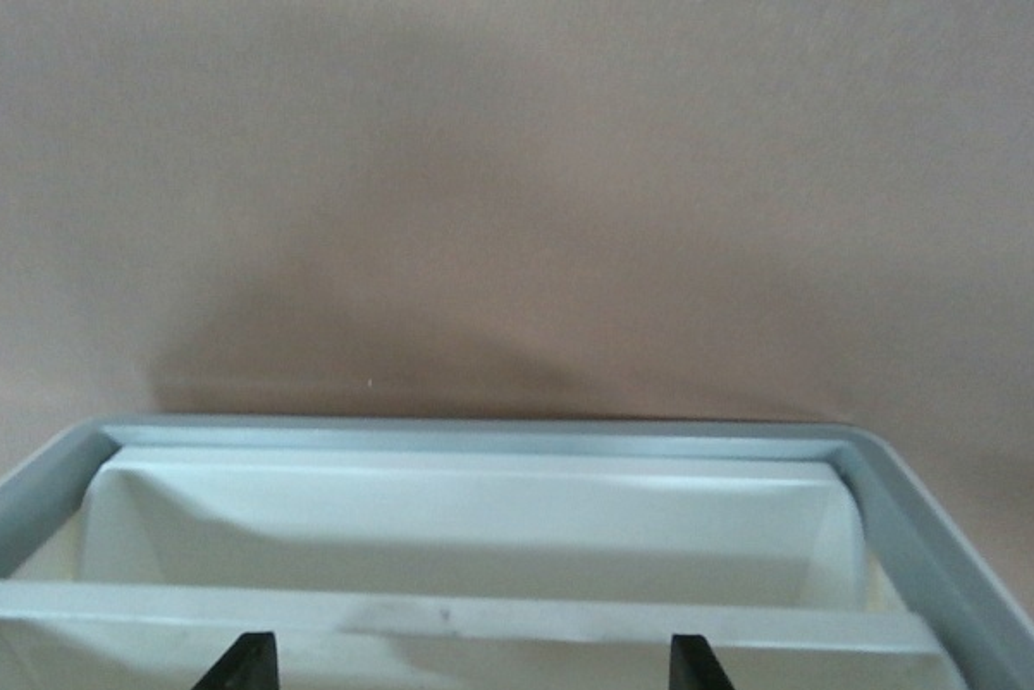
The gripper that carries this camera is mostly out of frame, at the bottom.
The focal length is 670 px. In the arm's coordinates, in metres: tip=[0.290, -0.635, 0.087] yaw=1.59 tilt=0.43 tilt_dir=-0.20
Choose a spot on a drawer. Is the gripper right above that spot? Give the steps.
Drawer: pixel (479, 518)
Spot straight below the gripper: (476, 659)
Offset right in the picture: about -0.008 m
Offset up in the picture: about -0.005 m (as if seen from straight overhead; perspective puts the point's pixel above the landing spot)
Picture right, in the arm's axes = (cos(yaw), sin(yaw)) = (cos(1.59), sin(1.59)) = (-0.019, 1.000)
Picture up, in the arm's axes = (-sin(yaw), cos(yaw)) = (-1.000, -0.019)
Move = offset right * picture right + offset up * picture up = -0.008 * (-0.019, 1.000) + (-0.005) * (-1.000, -0.019) = (0.005, -0.008) m
Target = tip + move = (0.290, -0.635) + (0.005, -0.008) = (0.295, -0.643) m
Length of the move = sqrt(0.005^2 + (-0.008)^2) = 0.009 m
Lined up (within 0.02 m)? 0.009 < 0.02, so yes
